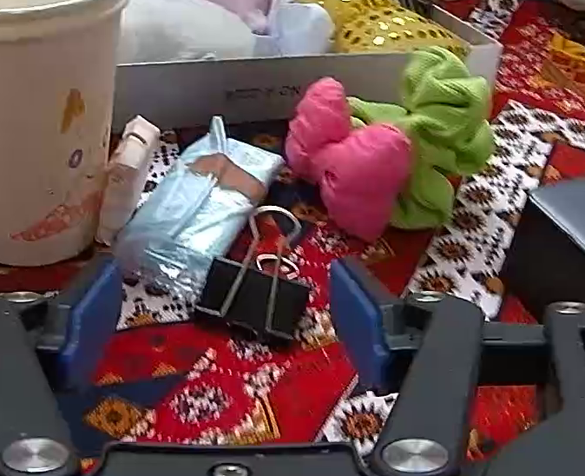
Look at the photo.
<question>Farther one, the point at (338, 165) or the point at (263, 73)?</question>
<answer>The point at (263, 73) is the more distant one.</answer>
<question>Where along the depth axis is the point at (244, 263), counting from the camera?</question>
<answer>23.4 cm from the camera.</answer>
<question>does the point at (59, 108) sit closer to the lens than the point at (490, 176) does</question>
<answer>Yep.</answer>
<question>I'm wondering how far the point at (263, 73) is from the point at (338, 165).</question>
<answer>About 8.0 cm.</answer>
